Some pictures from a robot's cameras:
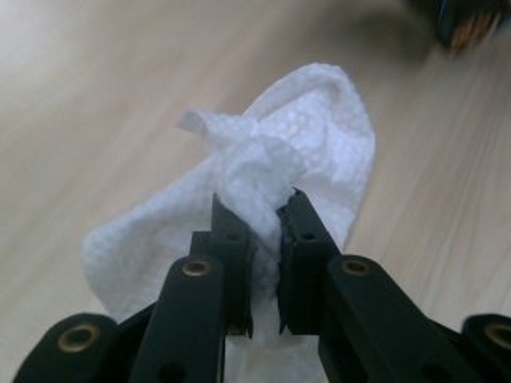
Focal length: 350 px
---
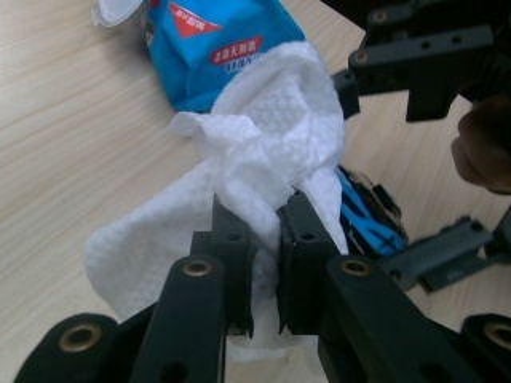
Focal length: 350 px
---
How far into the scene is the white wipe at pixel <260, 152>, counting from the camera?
Approx. 0.085 metres.

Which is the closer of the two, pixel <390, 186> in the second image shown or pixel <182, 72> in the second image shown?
Pixel <182, 72> in the second image shown.

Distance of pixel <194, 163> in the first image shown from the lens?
Approx. 0.155 metres.

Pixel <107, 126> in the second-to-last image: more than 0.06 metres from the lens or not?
Yes.

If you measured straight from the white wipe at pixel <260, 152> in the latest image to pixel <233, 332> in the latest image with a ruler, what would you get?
Approx. 0.043 metres.

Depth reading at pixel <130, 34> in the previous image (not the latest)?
Approx. 0.182 metres.

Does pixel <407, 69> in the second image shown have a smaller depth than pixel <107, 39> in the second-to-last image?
Yes.

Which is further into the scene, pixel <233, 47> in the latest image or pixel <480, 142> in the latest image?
Pixel <233, 47> in the latest image.

